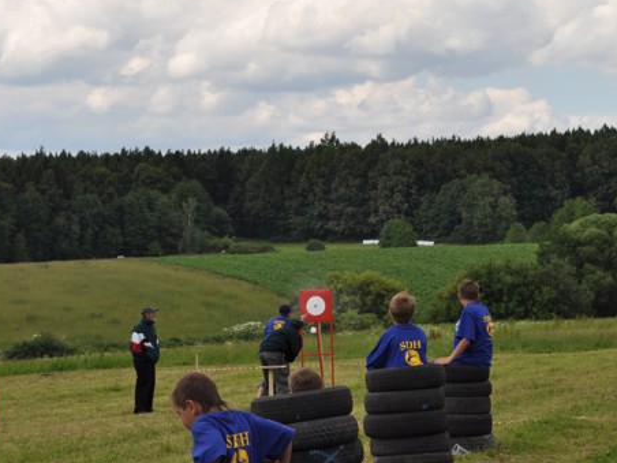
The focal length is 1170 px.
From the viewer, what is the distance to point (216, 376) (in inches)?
1218

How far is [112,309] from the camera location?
241 feet

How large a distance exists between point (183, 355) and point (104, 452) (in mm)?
22641

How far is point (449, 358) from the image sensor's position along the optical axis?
1414 centimetres

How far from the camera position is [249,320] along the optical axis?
239ft

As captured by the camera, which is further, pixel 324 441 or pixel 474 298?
pixel 474 298

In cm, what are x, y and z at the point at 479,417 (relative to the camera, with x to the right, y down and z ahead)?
(213, 231, 1456)

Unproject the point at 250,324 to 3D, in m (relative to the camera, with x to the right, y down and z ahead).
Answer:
(-3.26, 5.22, 65.98)

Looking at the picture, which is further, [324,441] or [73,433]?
[73,433]

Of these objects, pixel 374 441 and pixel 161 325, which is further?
pixel 161 325

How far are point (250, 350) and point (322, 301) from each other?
1436 cm

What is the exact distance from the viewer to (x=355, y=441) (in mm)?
10575

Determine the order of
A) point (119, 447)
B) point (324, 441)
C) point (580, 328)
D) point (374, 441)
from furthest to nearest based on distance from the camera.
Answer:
point (580, 328)
point (119, 447)
point (374, 441)
point (324, 441)

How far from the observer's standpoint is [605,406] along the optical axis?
1880cm

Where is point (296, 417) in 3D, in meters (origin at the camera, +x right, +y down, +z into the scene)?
(-0.10, 1.60, 10.09)

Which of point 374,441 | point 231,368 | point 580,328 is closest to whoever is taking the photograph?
point 374,441

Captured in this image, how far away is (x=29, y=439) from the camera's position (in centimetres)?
1953

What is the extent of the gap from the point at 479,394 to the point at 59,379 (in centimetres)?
2174

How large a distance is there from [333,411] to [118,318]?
61.5 metres

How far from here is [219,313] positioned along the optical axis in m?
74.3

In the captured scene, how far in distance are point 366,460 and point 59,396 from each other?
15283 mm

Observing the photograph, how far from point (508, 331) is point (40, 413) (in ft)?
70.2

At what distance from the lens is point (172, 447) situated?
674 inches
